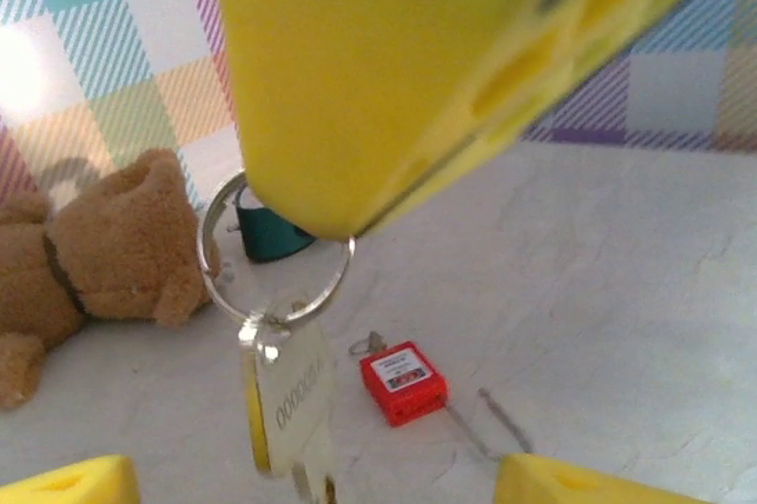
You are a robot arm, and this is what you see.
- in this photo, which way does the red square plastic padlock have to slide to end up at the brown teddy bear: right or left?
a) right
b) left
- b
- Is the width of the red square plastic padlock small enough for fingers that open to 94 millimetres?
a) Yes
b) No
- a
- Down or up: in the picture, where is the red square plastic padlock compared with the brown teddy bear?
a) down
b) up
- a
